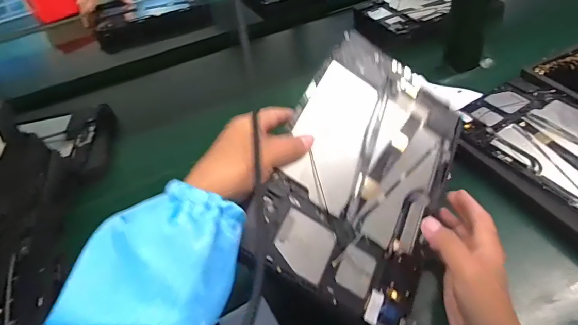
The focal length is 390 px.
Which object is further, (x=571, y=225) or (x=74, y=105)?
(x=74, y=105)

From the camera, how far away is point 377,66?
0.373 metres

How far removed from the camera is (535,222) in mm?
392

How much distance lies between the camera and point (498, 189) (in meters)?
0.421

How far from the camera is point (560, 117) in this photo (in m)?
0.456

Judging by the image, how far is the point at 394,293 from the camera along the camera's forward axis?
29.2 centimetres

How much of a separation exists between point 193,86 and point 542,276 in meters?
0.776

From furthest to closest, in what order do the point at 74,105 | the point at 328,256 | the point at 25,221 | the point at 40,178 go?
the point at 74,105 → the point at 40,178 → the point at 25,221 → the point at 328,256

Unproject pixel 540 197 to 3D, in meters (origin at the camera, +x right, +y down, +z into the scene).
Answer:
(0.260, 0.036, 0.383)

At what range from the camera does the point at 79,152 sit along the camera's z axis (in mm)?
548

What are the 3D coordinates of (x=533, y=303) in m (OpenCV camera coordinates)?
(0.218, 0.125, 0.333)

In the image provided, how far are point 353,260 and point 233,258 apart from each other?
100 millimetres

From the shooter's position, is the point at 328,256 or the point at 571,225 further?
the point at 571,225

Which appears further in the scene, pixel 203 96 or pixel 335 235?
pixel 203 96

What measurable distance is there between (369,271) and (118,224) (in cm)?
17.8

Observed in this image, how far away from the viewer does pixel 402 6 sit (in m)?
0.725

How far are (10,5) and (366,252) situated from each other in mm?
1156

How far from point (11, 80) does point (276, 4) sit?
1.057m

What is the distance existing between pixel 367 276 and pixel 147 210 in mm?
163

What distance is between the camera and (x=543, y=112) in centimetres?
46.7

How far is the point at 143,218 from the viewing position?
237 mm

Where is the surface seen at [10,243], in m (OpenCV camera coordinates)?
(-0.247, 0.072, 0.364)

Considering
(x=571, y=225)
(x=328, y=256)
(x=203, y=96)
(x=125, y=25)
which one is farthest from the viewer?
(x=203, y=96)
